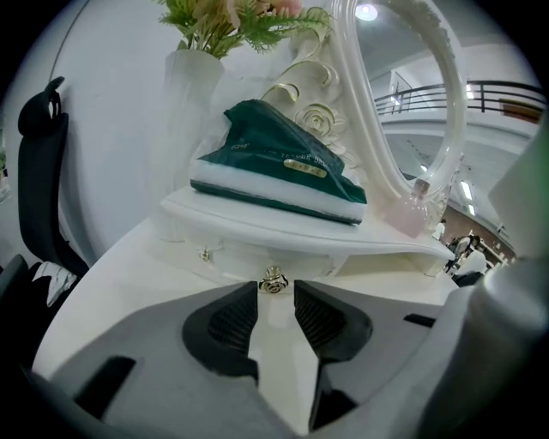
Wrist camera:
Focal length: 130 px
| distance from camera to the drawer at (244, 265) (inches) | 4.2 |
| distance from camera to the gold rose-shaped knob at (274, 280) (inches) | 4.0 |
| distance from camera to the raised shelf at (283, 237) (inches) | 3.4 |
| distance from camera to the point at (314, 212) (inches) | 4.1 |
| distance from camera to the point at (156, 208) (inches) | 5.5 |
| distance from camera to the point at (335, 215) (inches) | 4.3 |
